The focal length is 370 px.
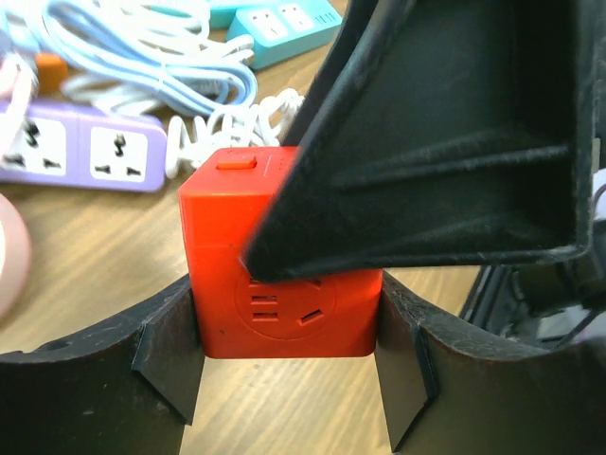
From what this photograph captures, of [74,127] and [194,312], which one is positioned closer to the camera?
[194,312]

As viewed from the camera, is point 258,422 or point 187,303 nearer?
point 187,303

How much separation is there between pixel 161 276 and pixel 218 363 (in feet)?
0.25

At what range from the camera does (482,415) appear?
57mm

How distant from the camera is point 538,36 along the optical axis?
0.07m

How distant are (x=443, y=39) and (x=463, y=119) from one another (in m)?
0.02

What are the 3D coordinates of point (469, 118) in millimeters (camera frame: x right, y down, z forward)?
(35, -24, 78)

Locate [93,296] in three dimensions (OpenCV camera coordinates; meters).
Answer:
(-0.145, 0.043, 0.250)

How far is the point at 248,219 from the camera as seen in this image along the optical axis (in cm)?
10.1

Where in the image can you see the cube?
[284, 284]

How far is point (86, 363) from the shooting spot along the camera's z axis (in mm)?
63

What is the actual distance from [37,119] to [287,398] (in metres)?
0.26

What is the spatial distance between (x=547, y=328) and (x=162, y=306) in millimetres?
484

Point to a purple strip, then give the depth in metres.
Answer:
(85,152), 0.246 metres

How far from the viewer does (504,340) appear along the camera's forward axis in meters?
0.08

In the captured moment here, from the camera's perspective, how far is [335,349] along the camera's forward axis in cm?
12.3

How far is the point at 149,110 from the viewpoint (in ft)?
0.97

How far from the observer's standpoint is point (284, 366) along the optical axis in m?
0.29

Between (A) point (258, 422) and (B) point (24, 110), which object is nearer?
(B) point (24, 110)
